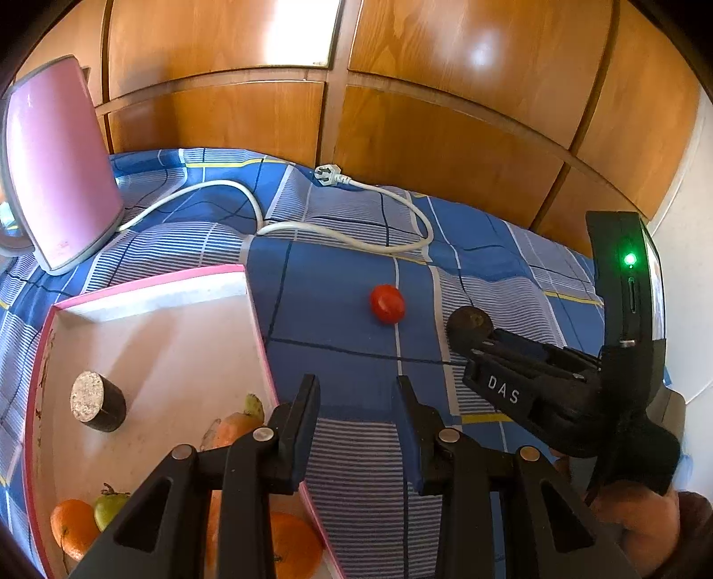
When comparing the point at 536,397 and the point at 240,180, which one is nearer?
the point at 536,397

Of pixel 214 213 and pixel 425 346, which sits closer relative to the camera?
pixel 425 346

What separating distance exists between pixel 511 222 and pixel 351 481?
0.46 m

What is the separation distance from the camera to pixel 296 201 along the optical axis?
0.28 metres

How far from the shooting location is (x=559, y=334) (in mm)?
245

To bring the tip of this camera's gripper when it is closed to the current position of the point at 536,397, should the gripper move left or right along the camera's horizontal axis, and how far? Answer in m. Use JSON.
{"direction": "right", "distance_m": 0.072}

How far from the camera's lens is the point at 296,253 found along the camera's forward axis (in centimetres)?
22.0

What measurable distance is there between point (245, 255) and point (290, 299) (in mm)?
55

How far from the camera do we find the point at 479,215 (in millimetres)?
347

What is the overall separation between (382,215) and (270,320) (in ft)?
0.59

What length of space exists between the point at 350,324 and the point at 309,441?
0.406 feet

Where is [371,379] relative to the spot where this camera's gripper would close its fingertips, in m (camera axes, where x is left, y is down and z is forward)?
(-0.012, 0.012, 0.051)

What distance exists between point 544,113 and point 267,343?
0.47m

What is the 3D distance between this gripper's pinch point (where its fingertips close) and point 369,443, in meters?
0.05

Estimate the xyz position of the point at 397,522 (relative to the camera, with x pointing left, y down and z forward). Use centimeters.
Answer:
(-2.5, 12.0, 12.0)

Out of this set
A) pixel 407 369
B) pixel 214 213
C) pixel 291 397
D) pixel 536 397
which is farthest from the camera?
pixel 214 213

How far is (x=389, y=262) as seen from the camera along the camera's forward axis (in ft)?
0.79

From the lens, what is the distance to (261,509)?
50 millimetres

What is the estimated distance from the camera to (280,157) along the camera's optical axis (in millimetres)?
330

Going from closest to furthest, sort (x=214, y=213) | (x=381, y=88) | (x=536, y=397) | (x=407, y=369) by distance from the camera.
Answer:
1. (x=536, y=397)
2. (x=407, y=369)
3. (x=214, y=213)
4. (x=381, y=88)

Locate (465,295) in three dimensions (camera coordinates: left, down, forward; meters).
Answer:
(-0.107, -0.014, 0.246)

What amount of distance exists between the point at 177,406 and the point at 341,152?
1.150 ft

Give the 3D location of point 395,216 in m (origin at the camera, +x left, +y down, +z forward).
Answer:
(-0.048, -0.108, 0.301)

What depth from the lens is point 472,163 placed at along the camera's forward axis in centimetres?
33.3

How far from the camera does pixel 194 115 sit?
0.853ft

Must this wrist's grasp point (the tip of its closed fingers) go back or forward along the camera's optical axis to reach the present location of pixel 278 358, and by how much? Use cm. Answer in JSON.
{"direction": "forward", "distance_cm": 4.6}

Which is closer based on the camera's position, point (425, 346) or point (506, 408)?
point (506, 408)
